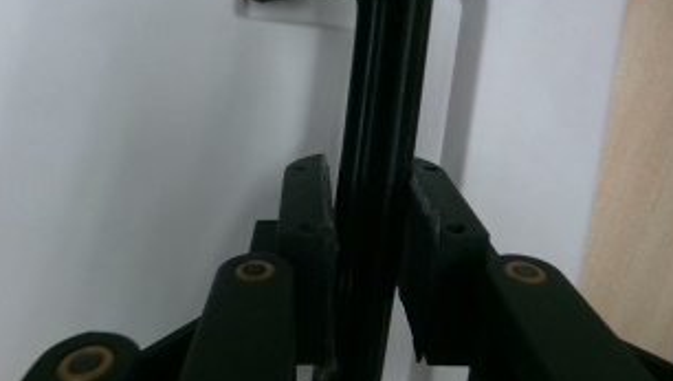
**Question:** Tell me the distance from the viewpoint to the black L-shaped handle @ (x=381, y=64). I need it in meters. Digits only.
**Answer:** 0.076

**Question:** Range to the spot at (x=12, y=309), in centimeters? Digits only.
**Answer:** 12.5

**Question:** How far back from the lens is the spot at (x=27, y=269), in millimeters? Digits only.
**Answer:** 123

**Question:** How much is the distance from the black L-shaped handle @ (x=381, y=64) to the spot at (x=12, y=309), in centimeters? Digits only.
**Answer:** 11.8

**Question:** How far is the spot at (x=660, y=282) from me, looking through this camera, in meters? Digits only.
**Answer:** 0.150

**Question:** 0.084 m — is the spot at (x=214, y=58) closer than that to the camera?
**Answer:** no

